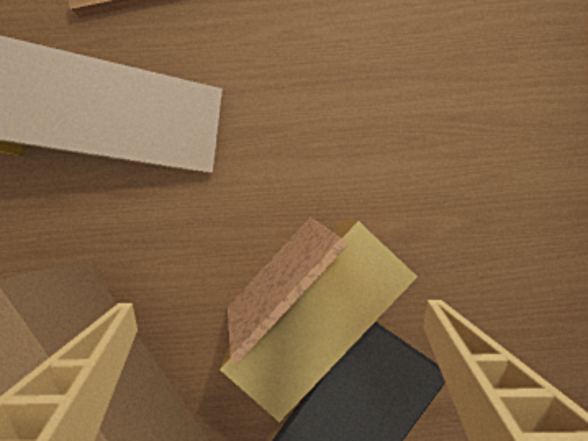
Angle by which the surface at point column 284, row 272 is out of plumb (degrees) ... 11
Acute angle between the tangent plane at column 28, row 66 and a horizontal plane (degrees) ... 22
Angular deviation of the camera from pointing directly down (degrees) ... 2
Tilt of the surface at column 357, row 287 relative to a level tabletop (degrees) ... 0
